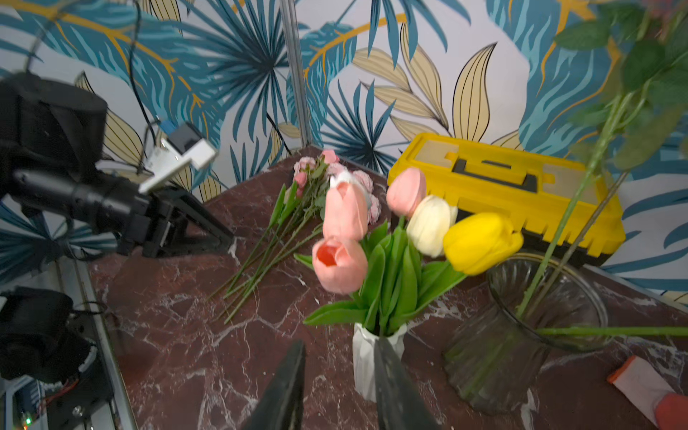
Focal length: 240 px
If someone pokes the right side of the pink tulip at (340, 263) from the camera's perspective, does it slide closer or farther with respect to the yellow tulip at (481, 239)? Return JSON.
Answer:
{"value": "farther"}
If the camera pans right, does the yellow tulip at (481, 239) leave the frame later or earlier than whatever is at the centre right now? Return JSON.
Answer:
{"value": "later"}
